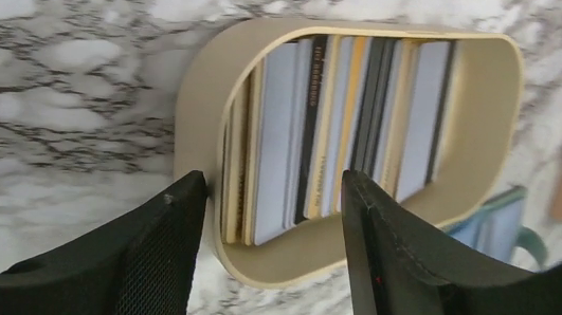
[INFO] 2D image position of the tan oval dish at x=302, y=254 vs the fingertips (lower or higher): lower
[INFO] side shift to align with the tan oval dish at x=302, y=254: 0.010 m right
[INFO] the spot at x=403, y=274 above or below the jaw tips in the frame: below
